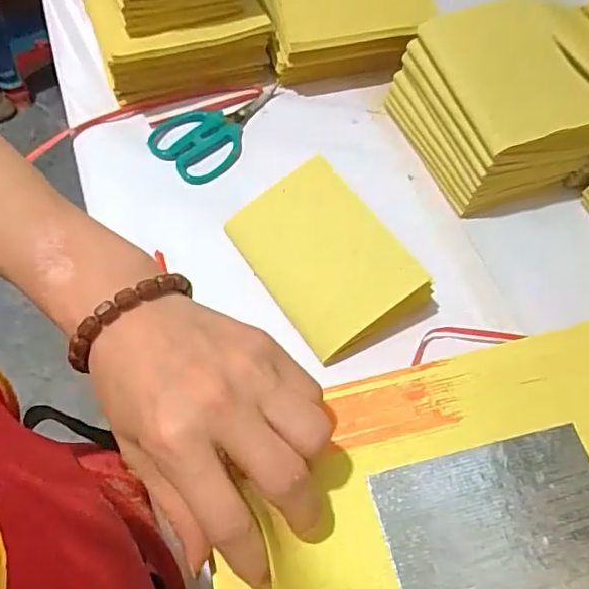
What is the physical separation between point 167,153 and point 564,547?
480 mm

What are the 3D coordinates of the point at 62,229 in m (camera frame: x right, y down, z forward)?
(-0.106, -0.030, 0.264)

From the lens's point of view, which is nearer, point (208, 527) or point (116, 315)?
point (208, 527)

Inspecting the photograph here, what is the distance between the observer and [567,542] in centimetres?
25.7

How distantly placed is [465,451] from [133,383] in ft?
0.51

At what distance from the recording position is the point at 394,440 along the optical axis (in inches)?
10.70

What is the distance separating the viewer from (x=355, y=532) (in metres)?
0.25

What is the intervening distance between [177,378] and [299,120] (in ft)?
1.52

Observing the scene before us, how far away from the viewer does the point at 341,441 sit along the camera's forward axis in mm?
270

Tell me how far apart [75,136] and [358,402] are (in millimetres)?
460

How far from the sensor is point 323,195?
19.91 inches

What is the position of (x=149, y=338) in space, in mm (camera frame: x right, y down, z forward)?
(-59, 18, 236)

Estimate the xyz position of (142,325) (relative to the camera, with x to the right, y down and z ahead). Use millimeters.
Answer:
(-63, 13, 242)

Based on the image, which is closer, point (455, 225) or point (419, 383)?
point (419, 383)

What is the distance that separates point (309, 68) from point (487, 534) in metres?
0.51

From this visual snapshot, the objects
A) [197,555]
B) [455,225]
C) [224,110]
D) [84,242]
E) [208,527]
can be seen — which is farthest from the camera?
[224,110]

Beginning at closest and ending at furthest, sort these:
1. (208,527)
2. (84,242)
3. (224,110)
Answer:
(208,527)
(84,242)
(224,110)

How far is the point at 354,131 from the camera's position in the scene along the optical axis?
616mm

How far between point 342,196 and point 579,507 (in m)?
0.31

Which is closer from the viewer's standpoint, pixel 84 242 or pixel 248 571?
pixel 248 571

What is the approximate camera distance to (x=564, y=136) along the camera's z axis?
1.606ft

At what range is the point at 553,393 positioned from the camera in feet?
0.94

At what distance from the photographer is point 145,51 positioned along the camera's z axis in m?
0.57
